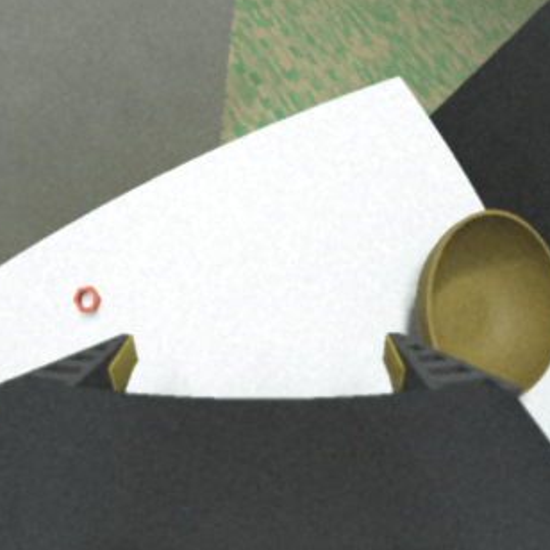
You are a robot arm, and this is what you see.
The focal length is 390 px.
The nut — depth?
roughly 222 mm
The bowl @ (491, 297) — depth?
roughly 280 mm
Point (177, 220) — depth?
roughly 249 mm
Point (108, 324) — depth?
roughly 227 mm
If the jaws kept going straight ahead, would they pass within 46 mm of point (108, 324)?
no
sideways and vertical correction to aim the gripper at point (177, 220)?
61 mm to the left, 17 mm up
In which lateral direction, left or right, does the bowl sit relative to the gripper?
right
